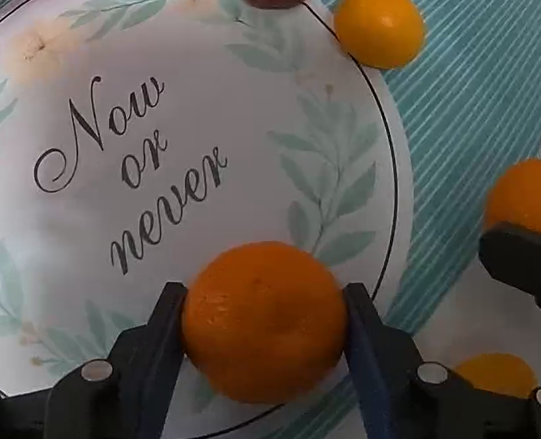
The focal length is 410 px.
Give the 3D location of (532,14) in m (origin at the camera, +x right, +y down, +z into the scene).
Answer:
(0.149, -0.112, 0.174)

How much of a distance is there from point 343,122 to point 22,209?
0.394 feet

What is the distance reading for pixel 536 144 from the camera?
157 millimetres

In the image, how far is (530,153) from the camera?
0.156m

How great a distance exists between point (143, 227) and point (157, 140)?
0.101ft

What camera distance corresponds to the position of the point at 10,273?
0.121 m

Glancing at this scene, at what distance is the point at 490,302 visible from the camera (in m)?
0.141

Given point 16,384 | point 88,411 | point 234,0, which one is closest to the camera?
point 88,411

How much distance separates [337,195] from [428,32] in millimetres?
90

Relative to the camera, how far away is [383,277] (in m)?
0.138

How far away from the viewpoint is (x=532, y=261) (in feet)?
0.309

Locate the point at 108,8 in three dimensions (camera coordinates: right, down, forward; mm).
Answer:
(-66, -85, 142)

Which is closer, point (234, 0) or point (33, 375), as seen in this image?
point (33, 375)

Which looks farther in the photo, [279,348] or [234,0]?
[234,0]

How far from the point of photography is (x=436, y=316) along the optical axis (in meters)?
0.138

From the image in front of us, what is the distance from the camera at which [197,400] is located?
0.123m

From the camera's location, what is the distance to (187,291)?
0.110 m

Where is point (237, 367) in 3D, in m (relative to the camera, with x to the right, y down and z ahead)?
(-0.007, 0.035, 0.092)

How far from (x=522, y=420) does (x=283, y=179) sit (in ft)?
0.341

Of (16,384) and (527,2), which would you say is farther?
(527,2)

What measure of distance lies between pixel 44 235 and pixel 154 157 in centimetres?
4.7

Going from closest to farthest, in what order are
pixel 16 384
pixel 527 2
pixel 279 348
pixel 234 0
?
pixel 279 348 < pixel 16 384 < pixel 234 0 < pixel 527 2

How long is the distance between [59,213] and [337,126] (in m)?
0.103
